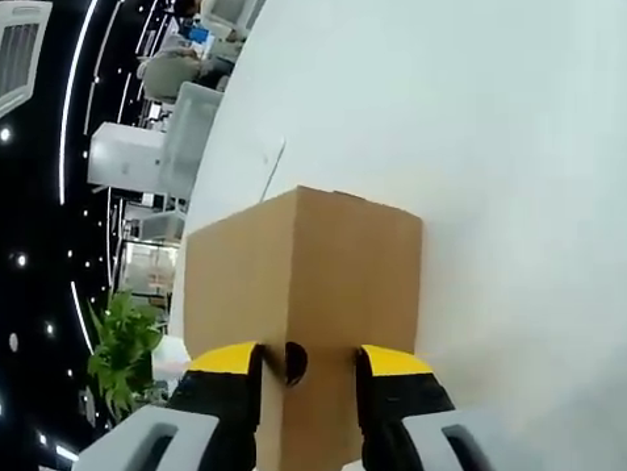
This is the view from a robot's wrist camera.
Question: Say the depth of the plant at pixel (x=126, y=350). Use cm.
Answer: About 57.2 centimetres

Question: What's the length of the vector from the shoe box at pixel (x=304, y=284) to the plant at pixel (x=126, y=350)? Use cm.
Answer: About 73.6 centimetres

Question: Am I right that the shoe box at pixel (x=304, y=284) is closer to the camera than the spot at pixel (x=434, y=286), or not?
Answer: Yes

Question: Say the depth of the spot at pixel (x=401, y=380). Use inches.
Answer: About 3.2 inches

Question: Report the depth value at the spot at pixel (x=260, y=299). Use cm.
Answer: About 12.6 centimetres

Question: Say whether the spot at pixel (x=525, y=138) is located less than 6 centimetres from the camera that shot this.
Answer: No

